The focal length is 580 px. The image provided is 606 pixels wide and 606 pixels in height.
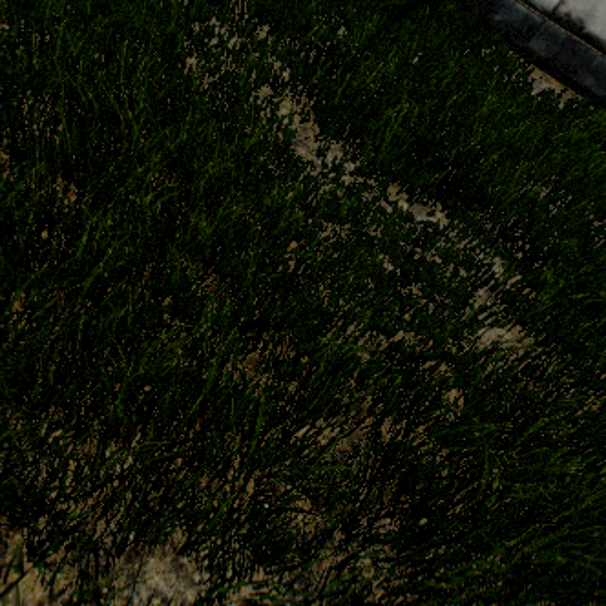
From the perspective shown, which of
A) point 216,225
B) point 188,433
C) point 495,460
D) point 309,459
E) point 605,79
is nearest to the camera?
point 188,433

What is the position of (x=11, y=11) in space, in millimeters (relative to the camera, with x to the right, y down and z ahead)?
(-2565, -2574, 4977)

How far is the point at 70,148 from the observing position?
153 inches

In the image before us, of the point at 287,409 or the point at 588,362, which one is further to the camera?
the point at 588,362

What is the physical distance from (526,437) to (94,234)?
10.1 feet

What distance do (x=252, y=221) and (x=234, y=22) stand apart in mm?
3391

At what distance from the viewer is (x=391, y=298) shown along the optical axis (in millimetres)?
4945

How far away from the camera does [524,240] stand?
20.4 feet

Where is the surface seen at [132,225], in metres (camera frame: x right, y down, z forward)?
(-1.07, -0.50, 3.64)

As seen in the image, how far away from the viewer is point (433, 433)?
3812mm

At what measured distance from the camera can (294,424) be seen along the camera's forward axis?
351 cm

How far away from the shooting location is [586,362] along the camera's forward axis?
5329mm

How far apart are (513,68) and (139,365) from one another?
9301 millimetres

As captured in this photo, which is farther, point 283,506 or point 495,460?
point 495,460

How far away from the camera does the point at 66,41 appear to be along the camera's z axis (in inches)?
195

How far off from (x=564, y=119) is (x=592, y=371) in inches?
212

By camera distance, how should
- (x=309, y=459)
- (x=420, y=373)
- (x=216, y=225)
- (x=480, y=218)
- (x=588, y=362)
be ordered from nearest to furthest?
(x=309, y=459)
(x=216, y=225)
(x=420, y=373)
(x=588, y=362)
(x=480, y=218)

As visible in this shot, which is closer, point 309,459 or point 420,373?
point 309,459

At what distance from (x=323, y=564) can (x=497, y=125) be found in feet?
21.9

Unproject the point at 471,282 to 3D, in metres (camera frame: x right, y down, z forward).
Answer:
(1.49, -0.20, 5.18)

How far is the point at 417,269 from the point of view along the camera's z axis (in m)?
5.22

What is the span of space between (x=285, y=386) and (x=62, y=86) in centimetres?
290

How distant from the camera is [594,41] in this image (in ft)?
36.1
